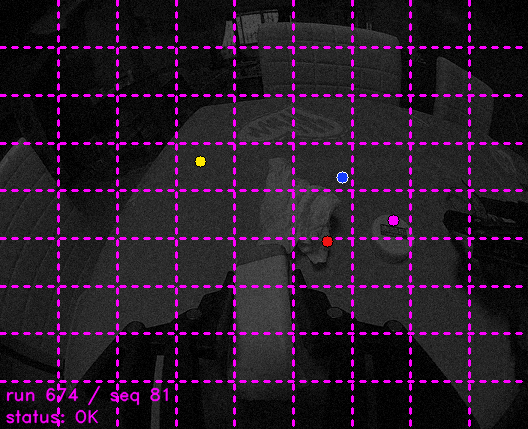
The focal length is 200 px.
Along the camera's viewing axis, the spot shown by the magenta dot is 13.8 centimetres out.
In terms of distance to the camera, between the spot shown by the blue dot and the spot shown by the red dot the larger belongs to the spot shown by the blue dot.
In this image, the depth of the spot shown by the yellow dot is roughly 23.8 centimetres.
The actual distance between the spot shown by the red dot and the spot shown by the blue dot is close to 9.3 centimetres.
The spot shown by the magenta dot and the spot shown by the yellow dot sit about 22.3 centimetres from each other.
